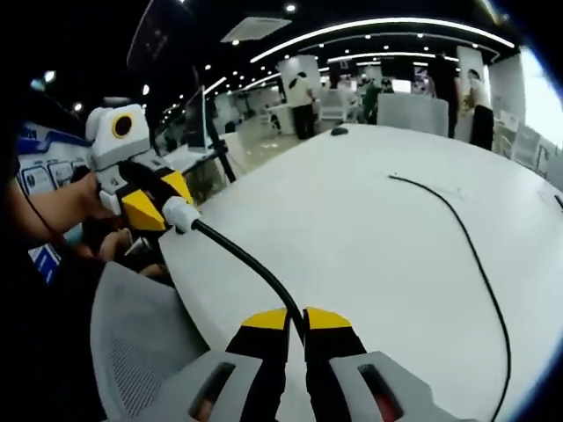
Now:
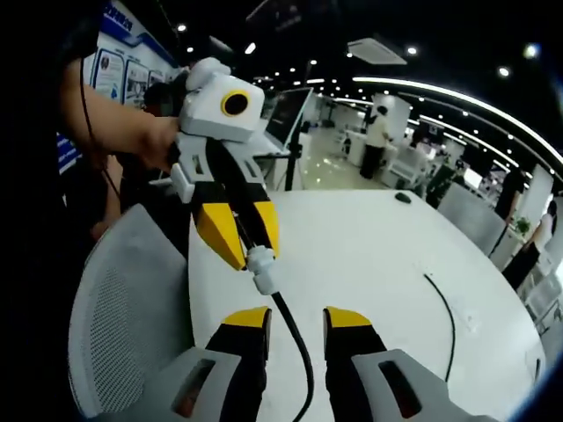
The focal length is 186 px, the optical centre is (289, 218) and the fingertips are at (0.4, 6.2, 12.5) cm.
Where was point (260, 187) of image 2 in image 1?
[166, 168]
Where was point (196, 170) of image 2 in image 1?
[114, 185]
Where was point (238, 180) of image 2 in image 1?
[148, 175]
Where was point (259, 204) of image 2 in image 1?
[166, 177]
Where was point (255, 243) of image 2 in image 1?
[166, 200]
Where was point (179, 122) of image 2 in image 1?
[94, 168]
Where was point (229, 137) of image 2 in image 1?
[132, 153]
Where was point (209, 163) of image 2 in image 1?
[122, 176]
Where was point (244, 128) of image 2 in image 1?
[139, 139]
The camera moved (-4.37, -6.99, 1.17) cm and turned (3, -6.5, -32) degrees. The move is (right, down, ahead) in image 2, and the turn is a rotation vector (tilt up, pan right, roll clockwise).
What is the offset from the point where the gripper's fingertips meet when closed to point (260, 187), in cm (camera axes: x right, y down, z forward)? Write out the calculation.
Match in image 1: (166, 168)
Lens distortion: too large to triangulate
Estimated depth ≈ 16.3 cm
Right of the camera = (x - centre x) * depth / focal length = (260 - 289) * 16.3 / 186 = -2.5 cm
Down from the camera = (y - centre y) * depth / focal length = (187 - 218) * 16.3 / 186 = -2.7 cm
From the fingertips = (right, down, depth) - fingertips = (-2.5, -2.7, 16.3) - (0.4, 6.2, 12.5) = (-2.9, -8.9, 3.8) cm
Would closing now pinch that exact spot? no
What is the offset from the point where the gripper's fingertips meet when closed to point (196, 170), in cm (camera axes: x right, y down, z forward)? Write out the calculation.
Match in image 1: (114, 185)
Lens distortion: too large to triangulate
Estimated depth ≈ 13.3 cm
Right of the camera ≈ -7.5 cm
Down from the camera ≈ -3.9 cm
From the fingertips = (right, down, depth) - fingertips = (-7.5, -3.9, 13.3) - (0.4, 6.2, 12.5) = (-7.9, -10.1, 0.8) cm
Would closing now pinch that exact spot? no
